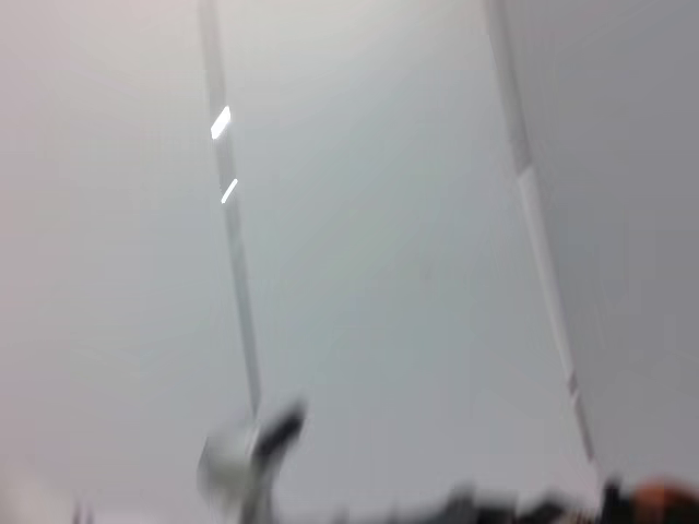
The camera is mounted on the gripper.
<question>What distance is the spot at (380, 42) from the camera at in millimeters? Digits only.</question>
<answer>940</answer>
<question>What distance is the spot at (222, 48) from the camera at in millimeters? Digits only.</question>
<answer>888</answer>
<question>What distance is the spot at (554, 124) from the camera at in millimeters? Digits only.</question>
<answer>928</answer>
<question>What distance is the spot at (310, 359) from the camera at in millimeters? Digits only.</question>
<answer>827</answer>
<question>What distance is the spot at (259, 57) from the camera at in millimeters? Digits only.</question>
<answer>896</answer>
